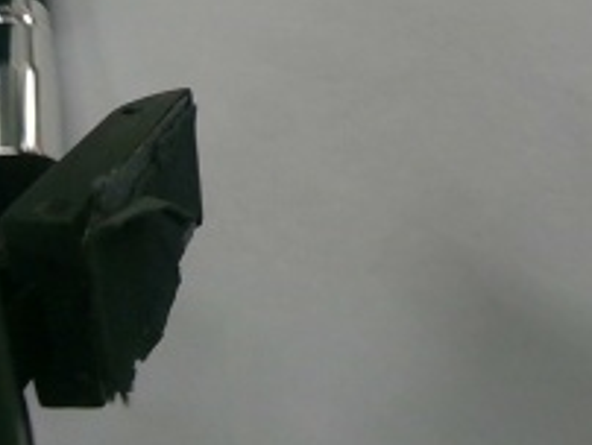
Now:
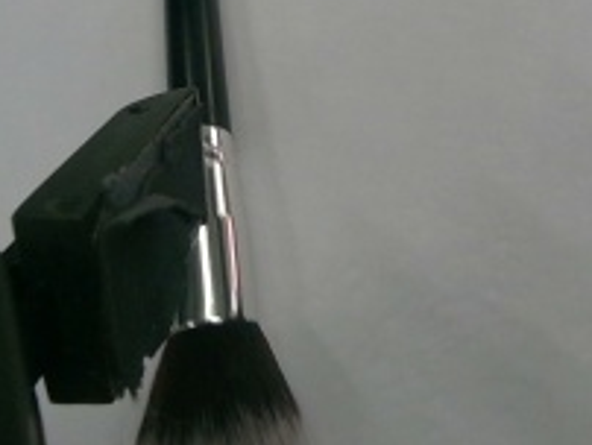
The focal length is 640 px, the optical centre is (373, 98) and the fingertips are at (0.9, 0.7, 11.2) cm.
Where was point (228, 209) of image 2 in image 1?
[32, 65]
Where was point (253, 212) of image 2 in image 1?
[72, 81]
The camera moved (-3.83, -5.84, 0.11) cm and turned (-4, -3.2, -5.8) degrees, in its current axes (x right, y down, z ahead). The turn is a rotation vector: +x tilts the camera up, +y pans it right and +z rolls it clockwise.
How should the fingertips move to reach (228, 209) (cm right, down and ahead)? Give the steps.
Match in image 1: (32, 65)
Lens distortion: small
With the camera's turn undone = (32, 65) rotated by (4, 3.2, 5.8) degrees = (81, -10)
Disparity in y = -10 − 209 = -219 px
Pixels from centre = -10 − 98 = -108 px
Depth = (focal length × move down − pixels from centre × move ahead) ÷ disparity = (640 × (-5.84) − (-108) × 0.11) ÷ (-219) = (-3737.6 − (-11.88)) ÷ (-219) = -3725.72 ÷ (-219) = 17.0 cm
Right of the camera = (x − centre x) × depth ÷ focal length = (228 − 373) × 17.0 ÷ 640 = -3.9 cm
Down from the camera = (y − centre y) × depth ÷ focal length = (209 − 98) × 17.0 ÷ 640 = 2.9 cm
Offset = (right, down, depth) − fingertips = (-3.9, 2.9, 17.0) − (0.9, 0.7, 11.2) = (-4.8, 2.2, 5.8) cm
Would the fingertips close on that exact spot? no
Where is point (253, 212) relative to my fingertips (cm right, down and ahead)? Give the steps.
Match in image 1: (72, 81)
Lens distortion: small
With the camera's turn undone = (72, 81) rotated by (4, 3.2, 5.8) degrees = (118, 9)
Disparity in y = 9 − 212 = -203 px
Pixels from centre = 9 − 98 = -89 px
Depth = (focal length × move down − pixels from centre × move ahead) ÷ disparity = (640 × (-5.84) − (-89) × 0.11) ÷ (-203) = (-3737.6 − (-9.79)) ÷ (-203) = -3727.81 ÷ (-203) = 18.4 cm
Right of the camera = (x − centre x) × depth ÷ focal length = (253 − 373) × 18.4 ÷ 640 = -3.5 cm
Down from the camera = (y − centre y) × depth ÷ focal length = (212 − 98) × 18.4 ÷ 640 = 3.3 cm
Offset = (right, down, depth) − fingertips = (-3.5, 3.3, 18.4) − (0.9, 0.7, 11.2) = (-4.4, 2.6, 7.2) cm
Would the fingertips close on that exact spot? no
